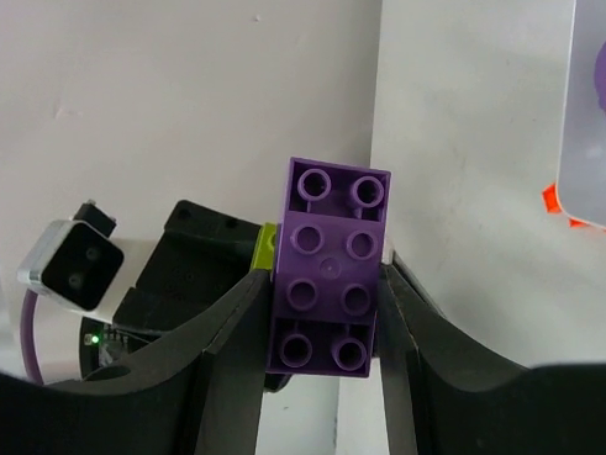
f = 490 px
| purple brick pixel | <331, 265> |
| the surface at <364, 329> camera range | 14.5 cm |
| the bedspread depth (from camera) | not visible |
